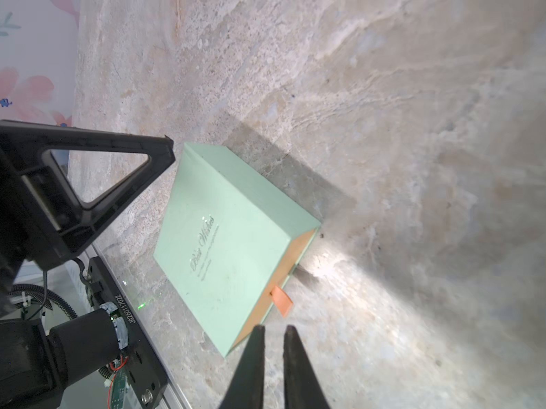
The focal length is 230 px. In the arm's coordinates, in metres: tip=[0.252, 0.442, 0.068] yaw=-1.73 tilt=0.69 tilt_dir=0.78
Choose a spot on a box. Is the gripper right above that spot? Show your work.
Box: pixel (232, 243)
Going straight down, the gripper lands at: (328, 291)
Gap right in the image ≈ -0.042 m
Gap up in the image ≈ 0.029 m
Image right, in the arm's axes = (cos(yaw), sin(yaw)) = (cos(-1.73), sin(-1.73)) = (-0.159, -0.987)
Image up, in the arm's axes = (-sin(yaw), cos(yaw)) = (0.987, -0.159)
Move = gap right * image right + gap up * image up = -0.042 * (-0.159, -0.987) + 0.029 * (0.987, -0.159) = (0.035, 0.037) m
New position = tip + move = (0.252, 0.442) + (0.035, 0.037) = (0.287, 0.479) m
Length of the move = sqrt(0.035^2 + 0.037^2) = 0.051 m
Lined up (within 0.02 m)? 0.051 >= 0.02, so no
